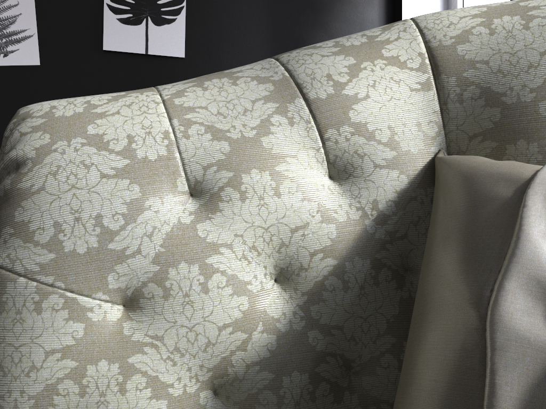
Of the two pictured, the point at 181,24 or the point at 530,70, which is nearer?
the point at 530,70

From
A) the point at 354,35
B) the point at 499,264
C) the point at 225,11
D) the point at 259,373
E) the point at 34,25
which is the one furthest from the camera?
the point at 225,11

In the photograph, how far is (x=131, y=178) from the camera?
65 centimetres

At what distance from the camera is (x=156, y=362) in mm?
621

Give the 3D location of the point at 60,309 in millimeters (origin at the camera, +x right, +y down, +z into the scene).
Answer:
(-272, 123, 605)

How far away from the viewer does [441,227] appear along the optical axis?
588mm

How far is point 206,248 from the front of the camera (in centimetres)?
65

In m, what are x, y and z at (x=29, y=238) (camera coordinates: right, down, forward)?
(-0.32, 0.03, 0.62)

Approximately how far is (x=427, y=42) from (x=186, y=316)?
578mm

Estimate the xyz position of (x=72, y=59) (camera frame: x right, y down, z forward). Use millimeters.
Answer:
(-989, -765, 2336)

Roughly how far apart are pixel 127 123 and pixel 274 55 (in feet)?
6.79

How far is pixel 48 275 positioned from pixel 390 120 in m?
0.53

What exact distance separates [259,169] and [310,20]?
223cm

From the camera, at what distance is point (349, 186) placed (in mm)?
720

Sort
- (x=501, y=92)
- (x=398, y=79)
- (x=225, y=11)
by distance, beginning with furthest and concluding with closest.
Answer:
(x=225, y=11)
(x=398, y=79)
(x=501, y=92)

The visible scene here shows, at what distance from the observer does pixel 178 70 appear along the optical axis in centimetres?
247

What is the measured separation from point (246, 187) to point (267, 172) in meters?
0.04

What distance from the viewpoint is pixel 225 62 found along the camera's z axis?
8.33ft

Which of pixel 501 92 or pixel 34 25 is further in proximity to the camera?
pixel 34 25

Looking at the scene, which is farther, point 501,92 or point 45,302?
point 501,92

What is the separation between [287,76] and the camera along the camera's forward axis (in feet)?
2.55

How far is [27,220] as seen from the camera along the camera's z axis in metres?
0.62

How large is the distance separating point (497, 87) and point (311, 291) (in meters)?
0.41
